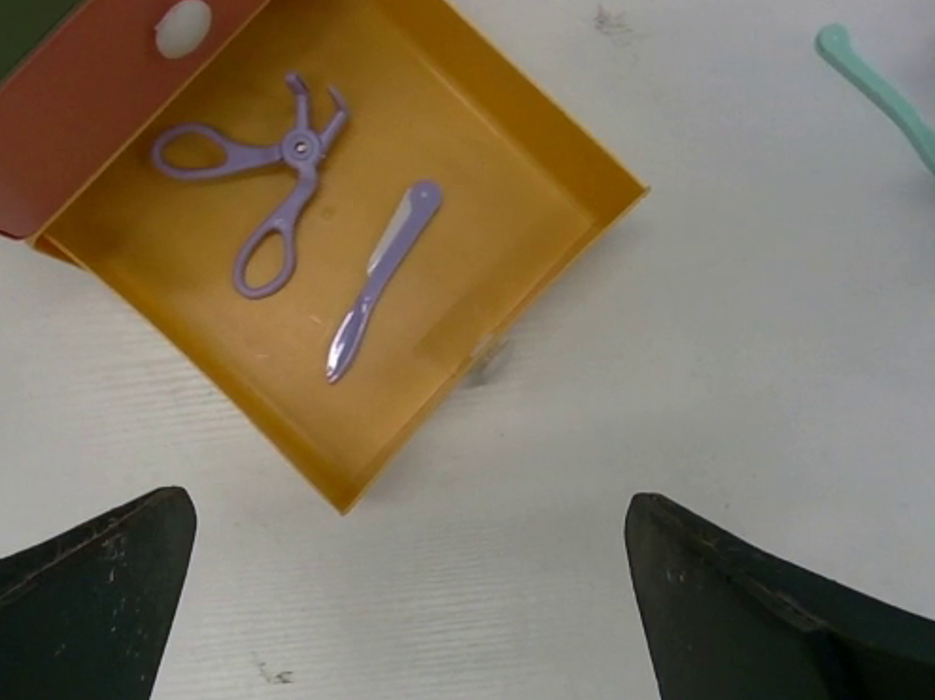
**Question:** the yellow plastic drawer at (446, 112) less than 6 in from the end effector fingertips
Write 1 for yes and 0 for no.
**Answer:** 0

